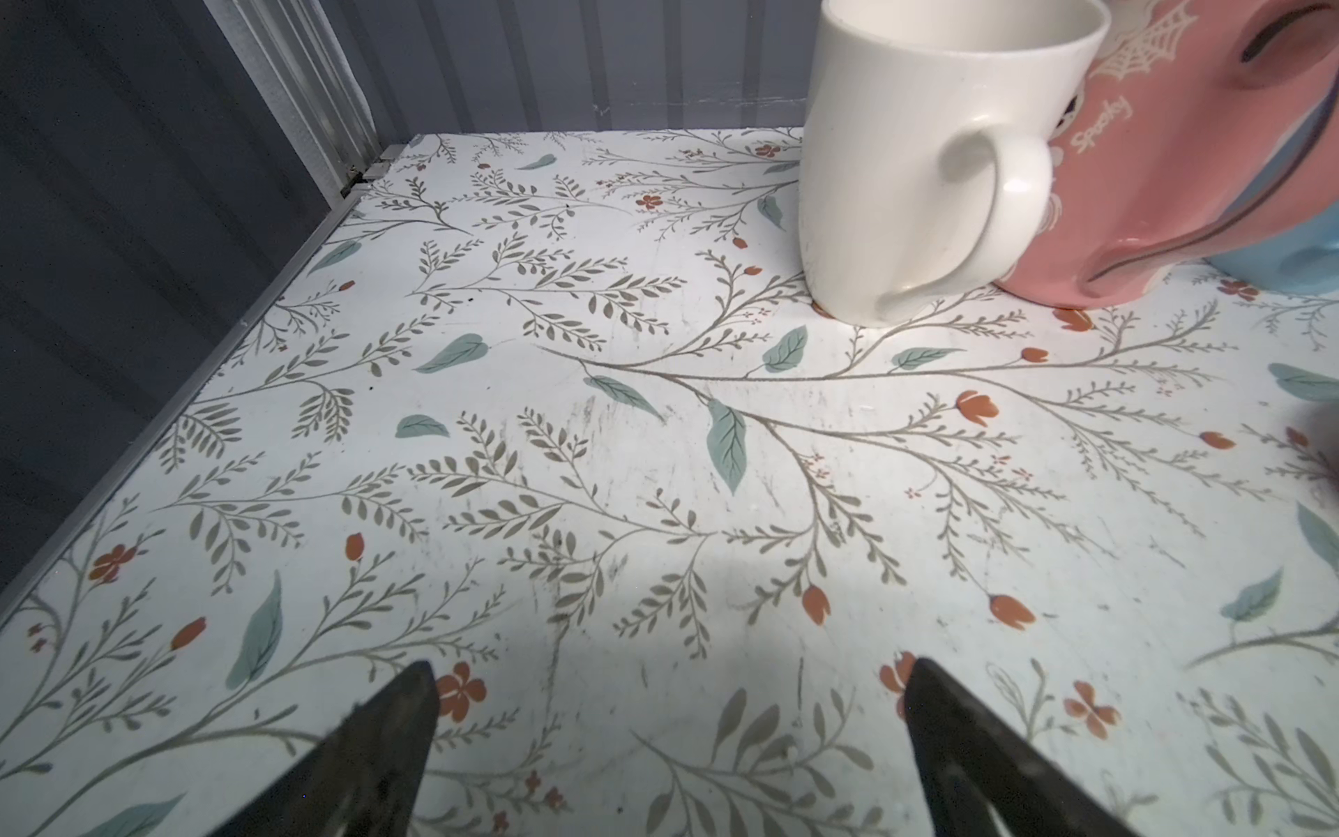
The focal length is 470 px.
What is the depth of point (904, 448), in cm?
17.5
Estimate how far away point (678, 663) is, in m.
0.136
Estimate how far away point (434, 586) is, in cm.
15.3
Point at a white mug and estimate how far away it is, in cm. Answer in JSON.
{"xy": [906, 166], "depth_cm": 15.0}
